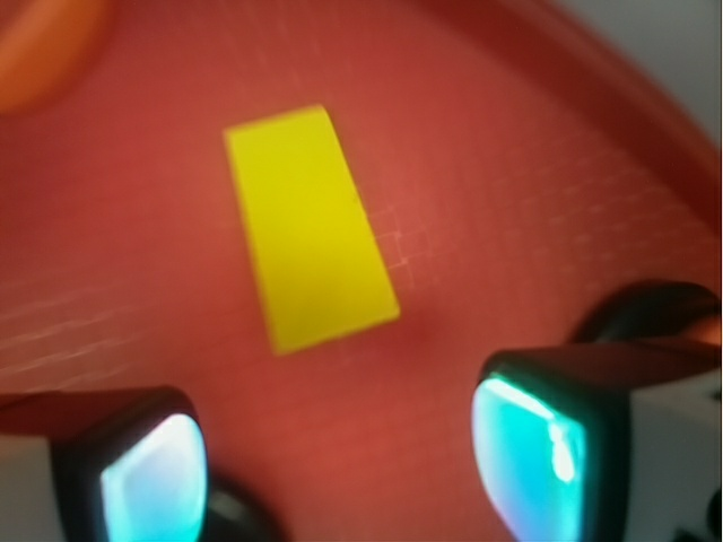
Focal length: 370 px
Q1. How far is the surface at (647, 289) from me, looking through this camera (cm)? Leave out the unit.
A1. 11.3

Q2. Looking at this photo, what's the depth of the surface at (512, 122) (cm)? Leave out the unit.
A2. 11.6

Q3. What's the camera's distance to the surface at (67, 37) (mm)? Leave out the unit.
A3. 93

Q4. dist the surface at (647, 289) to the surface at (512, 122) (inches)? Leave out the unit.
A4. 2.7

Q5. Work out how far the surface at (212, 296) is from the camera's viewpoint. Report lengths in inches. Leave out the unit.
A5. 4.3

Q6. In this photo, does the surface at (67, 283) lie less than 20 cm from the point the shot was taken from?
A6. yep

